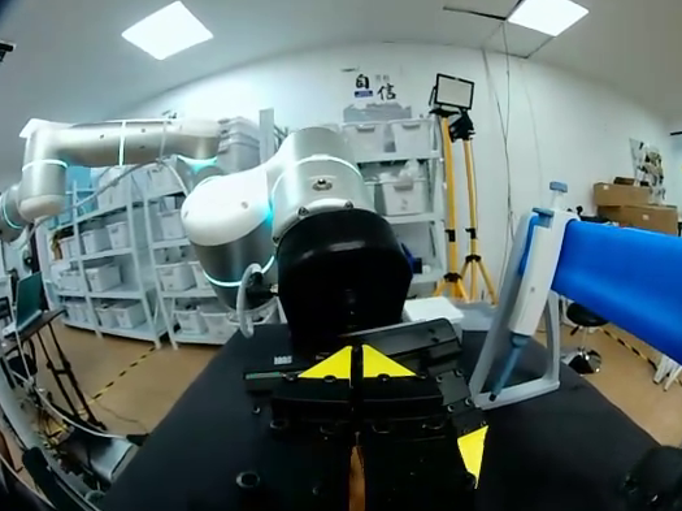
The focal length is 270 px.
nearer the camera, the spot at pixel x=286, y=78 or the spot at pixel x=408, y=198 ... the spot at pixel x=408, y=198
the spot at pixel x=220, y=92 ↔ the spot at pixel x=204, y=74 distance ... 1.2 feet
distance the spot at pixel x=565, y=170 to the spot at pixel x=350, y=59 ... 8.1 feet
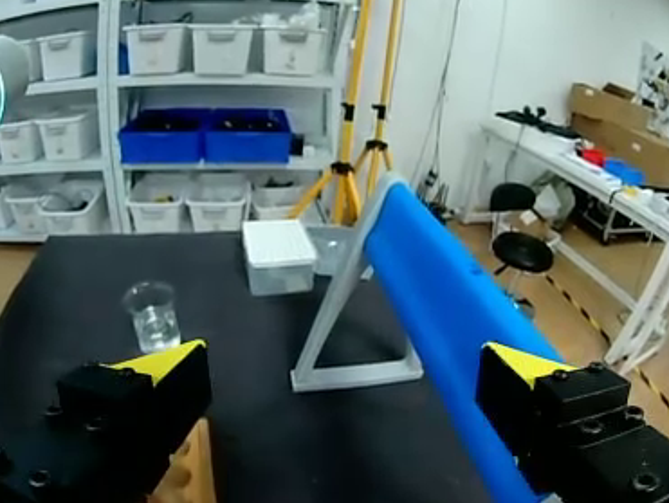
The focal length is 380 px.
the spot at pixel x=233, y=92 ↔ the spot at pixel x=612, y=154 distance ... 9.4 feet
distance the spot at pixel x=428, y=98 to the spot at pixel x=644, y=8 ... 9.4 feet
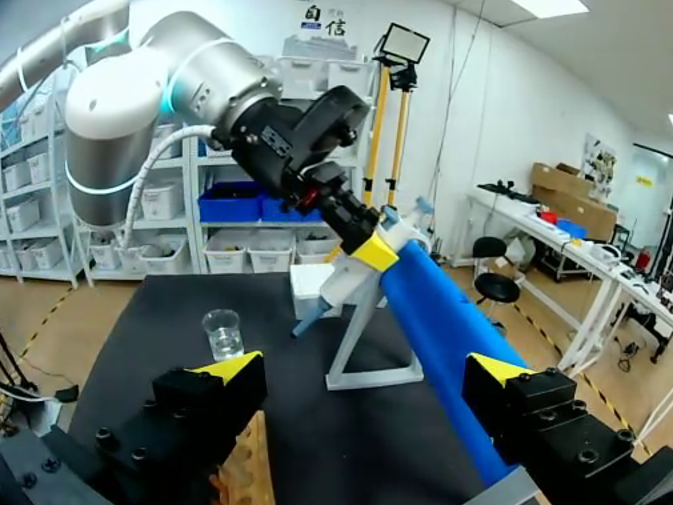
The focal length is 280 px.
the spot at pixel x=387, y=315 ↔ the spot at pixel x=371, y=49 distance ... 7.3 feet
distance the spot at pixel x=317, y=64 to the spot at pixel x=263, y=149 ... 5.4 feet
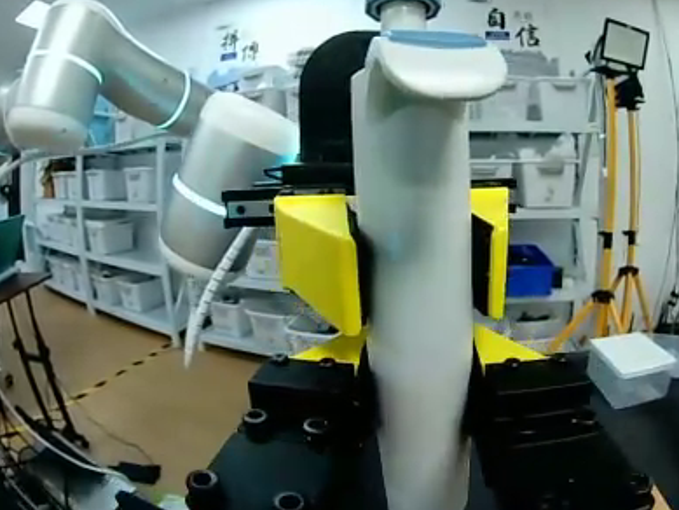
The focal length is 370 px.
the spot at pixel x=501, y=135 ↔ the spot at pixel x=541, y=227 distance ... 2.1 feet
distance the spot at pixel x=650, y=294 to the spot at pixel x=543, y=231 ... 3.2 feet
